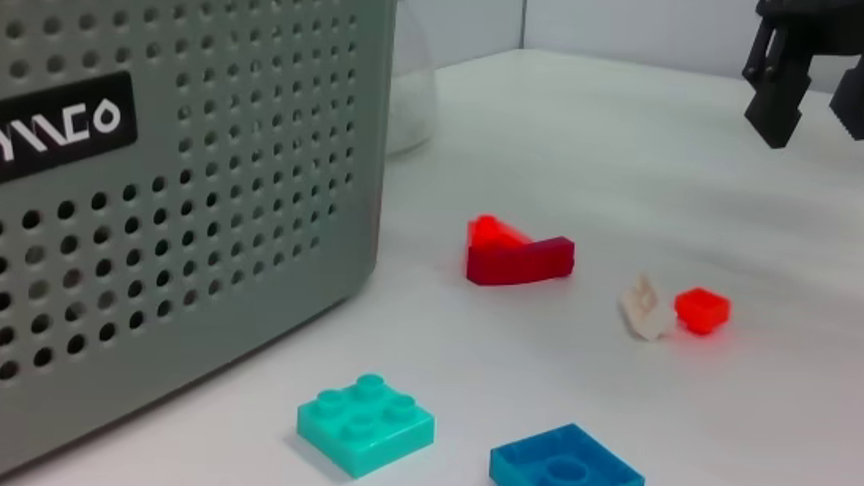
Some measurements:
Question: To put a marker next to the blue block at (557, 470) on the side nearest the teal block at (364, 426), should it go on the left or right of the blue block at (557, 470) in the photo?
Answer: left

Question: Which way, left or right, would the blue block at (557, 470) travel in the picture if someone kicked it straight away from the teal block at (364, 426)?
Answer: right

